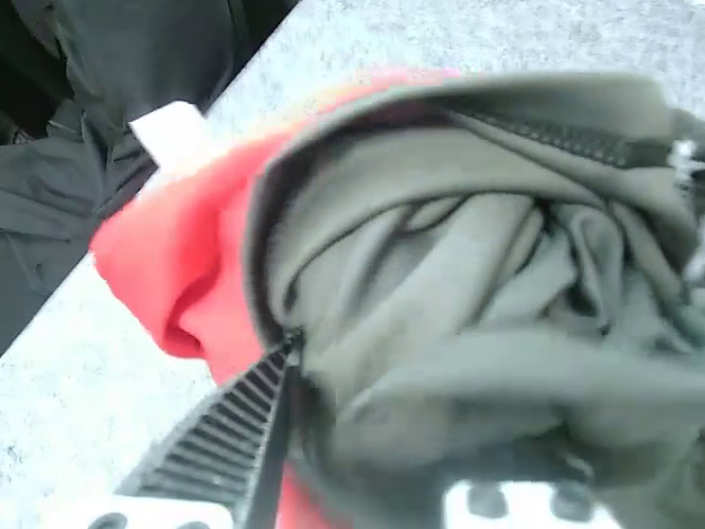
The point at 435,70 is how far from the point at 191,467?
A: 560 mm
B: 332 mm
=> B
The point at 214,440 is how far from the point at 38,459?
A: 83 mm
B: 44 mm
C: 156 mm
D: 293 mm
=> D
The point at 57,436 is how far from the point at 44,187?
A: 457 mm
B: 922 mm
=> A
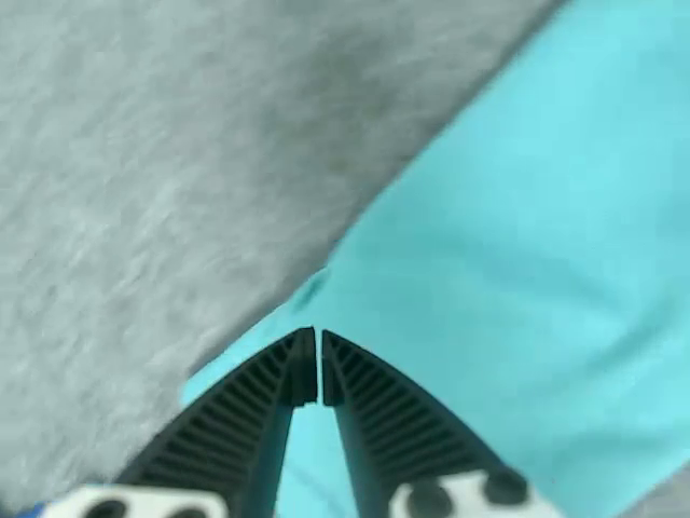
The point at 171,499 is how far from the point at 69,435?
A: 98 mm
B: 191 mm
=> B
The point at 320,229 is how far from the point at 64,299?
A: 229 mm
B: 122 mm
C: 429 mm
D: 804 mm
=> B
The point at 289,372 is how far from the point at 649,201?
A: 73 mm
B: 152 mm
C: 316 mm
=> B
